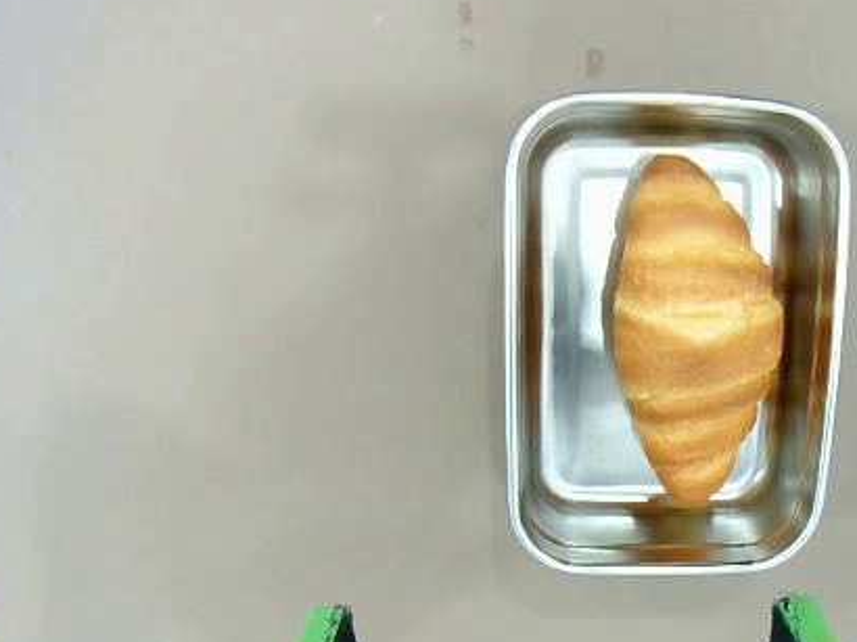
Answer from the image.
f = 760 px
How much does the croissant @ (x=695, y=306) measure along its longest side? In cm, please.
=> 14.1cm
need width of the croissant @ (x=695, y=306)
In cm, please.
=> 6.8cm
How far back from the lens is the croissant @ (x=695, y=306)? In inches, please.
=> 11.0in
